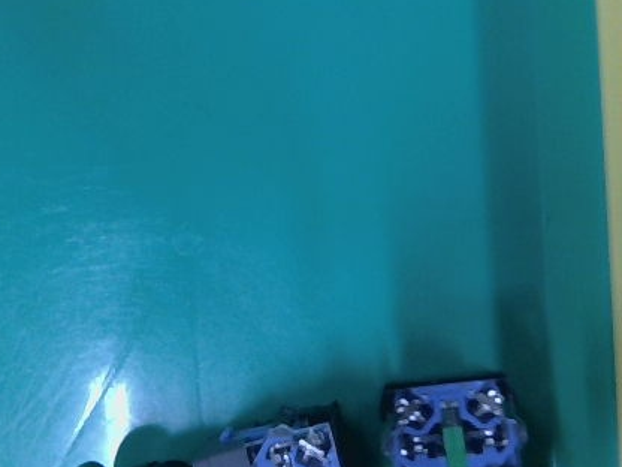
depth reading for the spot at x=577, y=286: 7.2 in
the spot at x=562, y=157 observed depth: 7.3 in
true distance the spot at x=536, y=84 to the spot at x=296, y=114: 2.7 in
estimated depth of the spot at x=465, y=328: 7.9 in
camera-to-spot at x=190, y=216 distance: 8.2 in
the spot at x=343, y=15 depth (from camera): 8.0 in
